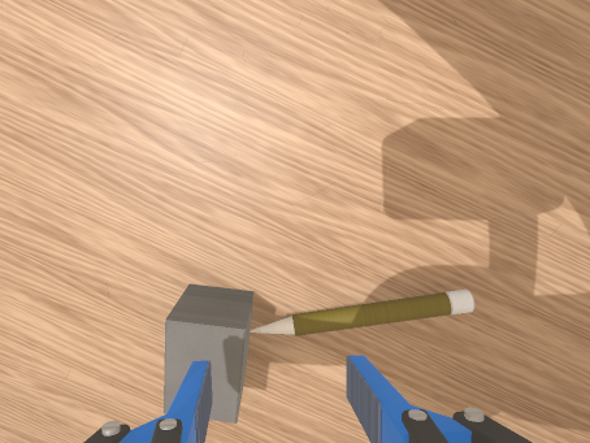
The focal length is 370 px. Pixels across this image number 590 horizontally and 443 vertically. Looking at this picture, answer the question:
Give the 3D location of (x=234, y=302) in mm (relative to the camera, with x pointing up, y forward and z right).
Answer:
(-45, 198, -34)

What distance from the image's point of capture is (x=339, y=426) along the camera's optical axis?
23.8 cm

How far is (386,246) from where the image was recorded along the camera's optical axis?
214 mm

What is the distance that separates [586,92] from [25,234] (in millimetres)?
306

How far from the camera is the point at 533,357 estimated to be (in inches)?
9.07

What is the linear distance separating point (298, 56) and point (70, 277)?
18.1 centimetres

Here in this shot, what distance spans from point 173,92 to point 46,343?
0.588ft

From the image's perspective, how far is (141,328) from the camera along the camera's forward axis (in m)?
0.220

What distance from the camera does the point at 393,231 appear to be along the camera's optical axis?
212 mm

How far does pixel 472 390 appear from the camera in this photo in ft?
0.769

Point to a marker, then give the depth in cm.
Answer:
(373, 313), 20.9 cm

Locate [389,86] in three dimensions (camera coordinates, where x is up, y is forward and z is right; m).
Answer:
(0.065, 0.197, 0.045)

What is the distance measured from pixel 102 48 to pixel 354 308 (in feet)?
0.629

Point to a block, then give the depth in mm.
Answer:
(212, 338), 169 mm

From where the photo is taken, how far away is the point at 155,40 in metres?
0.188

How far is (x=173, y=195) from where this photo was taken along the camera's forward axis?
8.02 inches
